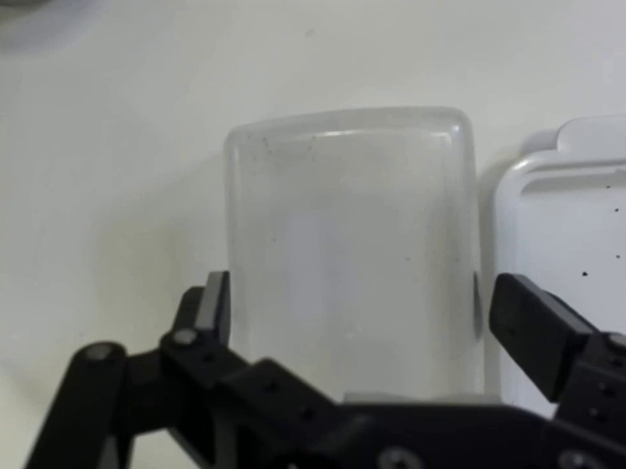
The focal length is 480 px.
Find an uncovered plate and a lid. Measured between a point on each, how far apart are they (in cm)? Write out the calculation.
Uncovered plate: at (562, 215), depth ~ 19.2 cm
Lid: at (347, 241), depth ~ 20.8 cm
Offset across the image ~ 8.4 cm
Depth offset = 20.8 - 19.2 = 1.6 cm
Total distance = sqrt(offset across the image**2 + depth offset**2) = sqrt(8.4**2 + 1.6**2) = 8.6 cm
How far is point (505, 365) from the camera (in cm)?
20.8
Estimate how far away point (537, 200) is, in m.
0.192
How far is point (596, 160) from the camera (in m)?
0.179
